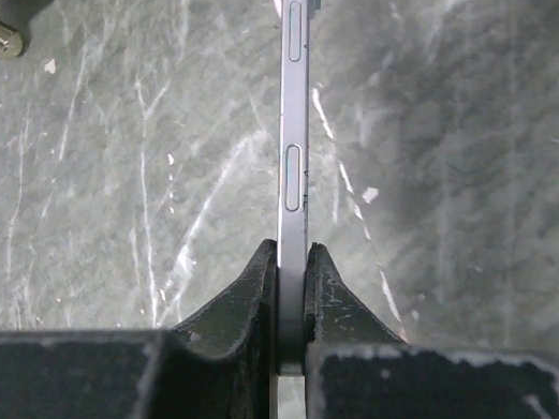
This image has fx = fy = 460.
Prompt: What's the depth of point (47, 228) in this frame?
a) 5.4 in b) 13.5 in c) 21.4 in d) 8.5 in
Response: b

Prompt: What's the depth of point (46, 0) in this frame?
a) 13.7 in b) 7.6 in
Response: a

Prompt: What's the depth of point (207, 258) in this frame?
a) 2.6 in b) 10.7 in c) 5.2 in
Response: b

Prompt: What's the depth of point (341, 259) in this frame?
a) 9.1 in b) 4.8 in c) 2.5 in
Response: a

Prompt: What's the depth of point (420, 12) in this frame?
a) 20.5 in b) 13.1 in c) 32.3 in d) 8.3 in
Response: d

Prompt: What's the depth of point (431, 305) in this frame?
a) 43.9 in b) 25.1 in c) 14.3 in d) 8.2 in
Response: d

